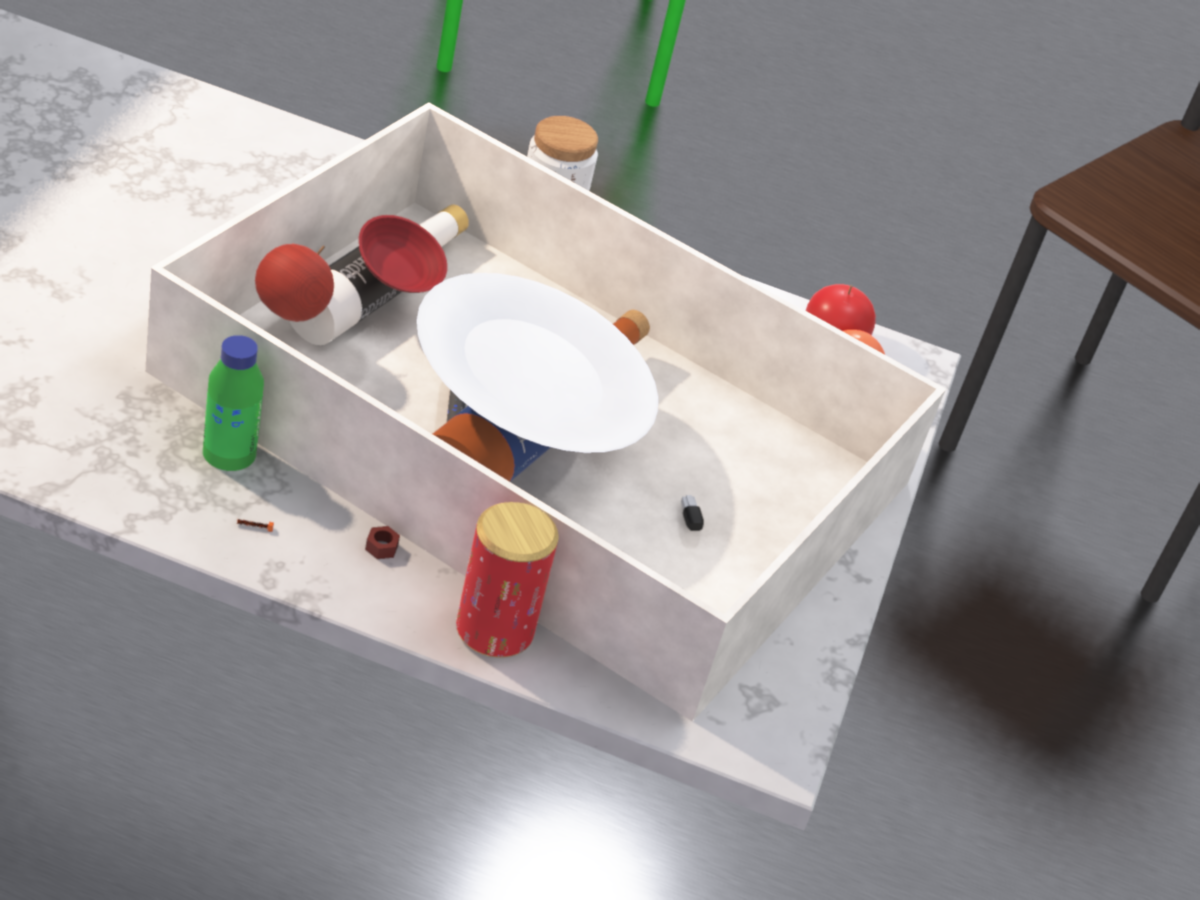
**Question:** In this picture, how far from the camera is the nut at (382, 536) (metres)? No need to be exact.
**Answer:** 1.7

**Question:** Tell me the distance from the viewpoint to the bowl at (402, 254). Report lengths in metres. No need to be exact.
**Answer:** 1.9

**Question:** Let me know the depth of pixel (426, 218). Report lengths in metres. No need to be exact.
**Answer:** 2.1

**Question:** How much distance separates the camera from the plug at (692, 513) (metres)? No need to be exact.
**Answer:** 1.8

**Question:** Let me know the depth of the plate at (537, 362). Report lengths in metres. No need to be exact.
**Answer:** 1.8

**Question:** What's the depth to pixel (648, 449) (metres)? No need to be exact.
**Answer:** 1.9

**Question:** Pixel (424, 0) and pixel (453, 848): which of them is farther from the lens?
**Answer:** pixel (424, 0)

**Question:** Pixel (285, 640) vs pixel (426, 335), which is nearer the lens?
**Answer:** pixel (426, 335)

